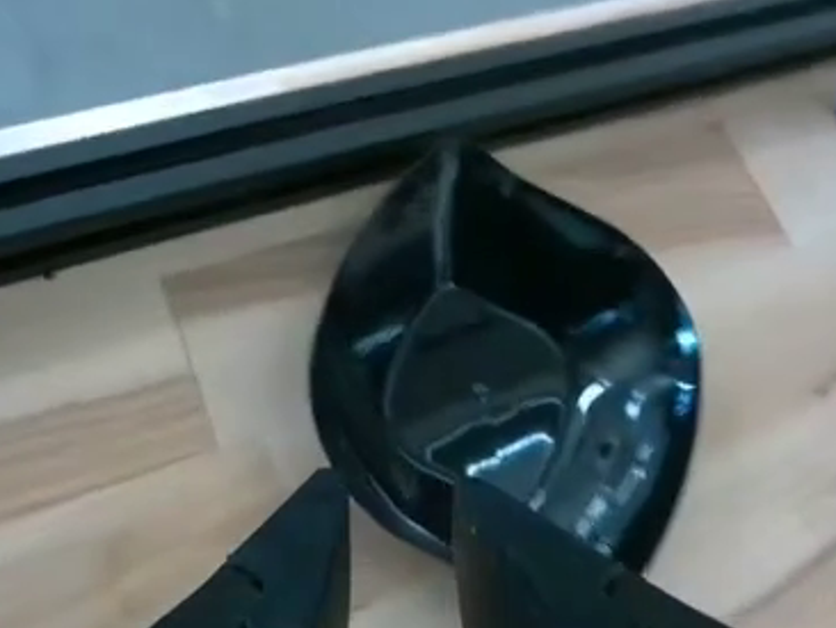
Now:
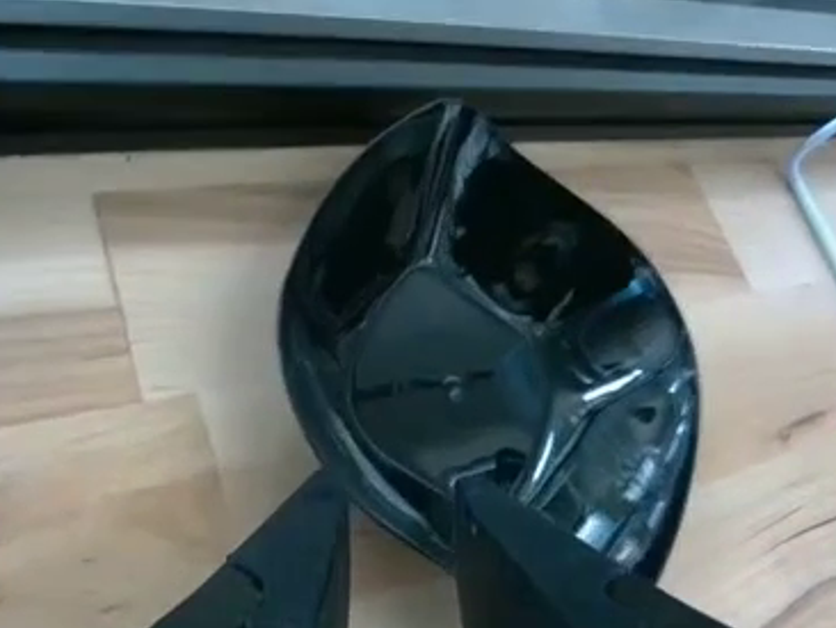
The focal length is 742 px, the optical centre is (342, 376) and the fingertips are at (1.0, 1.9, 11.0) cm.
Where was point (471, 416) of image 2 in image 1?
[500, 420]
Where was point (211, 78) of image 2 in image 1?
[242, 169]
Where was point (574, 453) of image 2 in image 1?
[581, 444]
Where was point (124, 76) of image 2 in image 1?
[169, 185]
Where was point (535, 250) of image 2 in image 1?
[541, 267]
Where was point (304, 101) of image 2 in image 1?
[329, 163]
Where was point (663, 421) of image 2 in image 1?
[661, 415]
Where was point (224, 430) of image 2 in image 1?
[287, 463]
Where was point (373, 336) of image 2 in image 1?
[406, 362]
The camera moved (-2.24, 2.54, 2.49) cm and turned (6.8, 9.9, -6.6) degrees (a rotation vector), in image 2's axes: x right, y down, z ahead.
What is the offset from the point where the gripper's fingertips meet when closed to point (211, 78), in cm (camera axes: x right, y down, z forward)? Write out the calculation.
Match in image 1: (242, 169)
Lens distortion: small
With the camera's turn undone = (242, 169) rotated by (-6.8, -9.9, 6.6) degrees = (132, 238)
Shift in y = 238 - 78 = 160 px
Pixels from centre = 238 - 376 = -138 px
Depth = (focal length * move down - pixels from centre * move ahead) / shift = (742 * 2.54 - (-138) * 2.49) / 160 = (1884.68 - (-343.62)) / 160 = 2228.3 / 160 = 13.9 cm
Right of the camera = (x - centre x) * depth / focal length = (211 - 342) * 13.9 / 742 = -2.5 cm
Down from the camera = (y - centre y) * depth / focal length = (78 - 376) * 13.9 / 742 = -5.6 cm
Offset = (right, down, depth) - fingertips = (-2.5, -5.6, 13.9) - (1.0, 1.9, 11.0) = (-3.5, -7.5, 2.9) cm
Between the fingers? no
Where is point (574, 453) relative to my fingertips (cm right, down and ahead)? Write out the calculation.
Match in image 1: (581, 444)
Lens distortion: small
With the camera's turn undone = (581, 444) rotated by (-6.8, -9.9, 6.6) degrees = (435, 549)
Shift in x = 435 - 574 = -139 px
Pixels from centre = 435 - 342 = 93 px
Depth = (focal length * move right - pixels from centre * move ahead) / shift = (742 * (-2.24) - 93 * 2.49) / (-139) = (-1662.08 - 231.57) / (-139) = -1893.65 / (-139) = 13.6 cm
Right of the camera = (x - centre x) * depth / focal length = (574 - 342) * 13.6 / 742 = 4.3 cm
Down from the camera = (y - centre y) * depth / focal length = (453 - 376) * 13.6 / 742 = 1.4 cm
Offset = (right, down, depth) - fingertips = (4.3, 1.4, 13.6) - (1.0, 1.9, 11.0) = (3.3, -0.5, 2.6) cm
Between the fingers? no
